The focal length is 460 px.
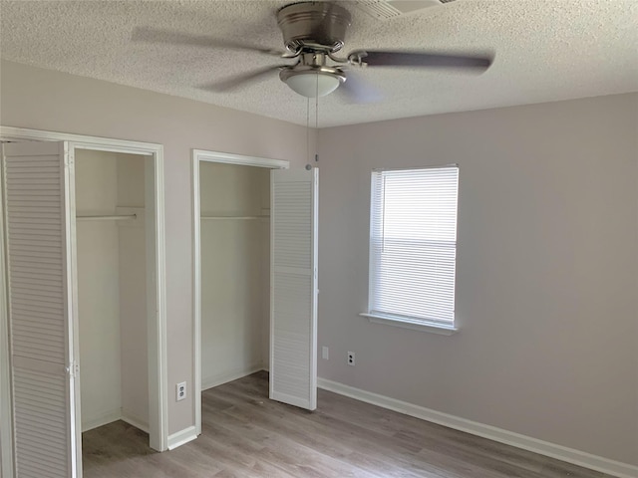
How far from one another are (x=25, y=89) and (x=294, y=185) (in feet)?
6.61

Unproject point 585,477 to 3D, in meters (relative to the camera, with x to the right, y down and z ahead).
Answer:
(1.75, 1.57, 2.99)

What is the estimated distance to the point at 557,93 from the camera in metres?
2.97

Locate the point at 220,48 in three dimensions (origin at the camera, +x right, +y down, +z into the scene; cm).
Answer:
(-47, -91, 217)

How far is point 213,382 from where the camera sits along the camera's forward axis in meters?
4.54

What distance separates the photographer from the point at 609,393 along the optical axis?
3.05 meters

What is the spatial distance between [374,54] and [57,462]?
2.63 meters

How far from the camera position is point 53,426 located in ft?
8.10

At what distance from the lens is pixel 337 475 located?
9.89ft

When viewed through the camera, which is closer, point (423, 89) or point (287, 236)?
point (423, 89)

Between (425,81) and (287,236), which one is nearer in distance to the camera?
(425,81)

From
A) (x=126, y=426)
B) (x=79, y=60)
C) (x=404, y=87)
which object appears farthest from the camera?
(x=126, y=426)

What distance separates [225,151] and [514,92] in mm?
2130

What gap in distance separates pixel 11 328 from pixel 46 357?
272 millimetres

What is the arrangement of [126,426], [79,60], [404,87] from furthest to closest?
[126,426], [404,87], [79,60]

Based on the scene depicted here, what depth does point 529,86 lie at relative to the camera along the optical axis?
2812mm

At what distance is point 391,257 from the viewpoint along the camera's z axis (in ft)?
13.2

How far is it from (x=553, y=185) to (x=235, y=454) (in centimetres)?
295

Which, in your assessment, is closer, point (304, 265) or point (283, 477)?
point (283, 477)

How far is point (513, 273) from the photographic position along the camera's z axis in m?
3.37

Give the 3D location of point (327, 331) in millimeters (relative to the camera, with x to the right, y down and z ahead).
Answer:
(83, 900, 4457)

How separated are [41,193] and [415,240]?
273 centimetres

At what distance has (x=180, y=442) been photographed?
3.39 metres
